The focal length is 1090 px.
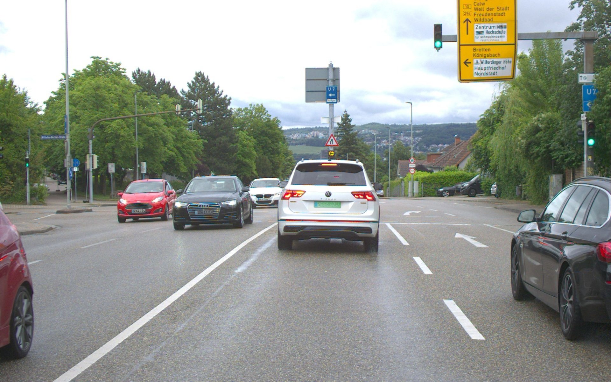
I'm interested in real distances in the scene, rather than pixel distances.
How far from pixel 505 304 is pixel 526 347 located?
9.88ft

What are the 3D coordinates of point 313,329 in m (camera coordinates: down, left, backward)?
(1.34, -0.10, -10.30)

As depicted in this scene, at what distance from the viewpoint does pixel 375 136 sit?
207 feet

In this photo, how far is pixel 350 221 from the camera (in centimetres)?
1858

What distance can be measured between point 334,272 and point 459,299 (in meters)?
3.14

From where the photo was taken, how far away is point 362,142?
62876 mm

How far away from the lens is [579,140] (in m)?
38.9

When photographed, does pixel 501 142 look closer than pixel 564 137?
No

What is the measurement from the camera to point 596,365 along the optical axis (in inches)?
345

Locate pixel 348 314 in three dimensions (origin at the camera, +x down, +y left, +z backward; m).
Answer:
(1.33, -0.48, -11.51)

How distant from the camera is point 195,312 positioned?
1160 cm

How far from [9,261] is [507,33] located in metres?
30.1

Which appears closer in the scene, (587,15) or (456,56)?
(456,56)

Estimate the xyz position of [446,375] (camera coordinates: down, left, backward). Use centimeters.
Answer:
(140, -107, -815)

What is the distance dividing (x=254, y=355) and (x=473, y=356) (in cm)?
180

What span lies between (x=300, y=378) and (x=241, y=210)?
815 inches

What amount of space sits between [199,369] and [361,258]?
10.0 meters

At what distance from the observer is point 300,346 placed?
30.7 feet

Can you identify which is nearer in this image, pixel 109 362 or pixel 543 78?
pixel 109 362

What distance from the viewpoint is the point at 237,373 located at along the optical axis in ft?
26.9

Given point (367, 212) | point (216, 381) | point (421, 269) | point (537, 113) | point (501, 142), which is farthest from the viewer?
point (501, 142)

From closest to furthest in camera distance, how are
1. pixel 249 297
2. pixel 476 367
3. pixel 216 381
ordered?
pixel 216 381, pixel 476 367, pixel 249 297

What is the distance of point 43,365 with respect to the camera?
851 cm
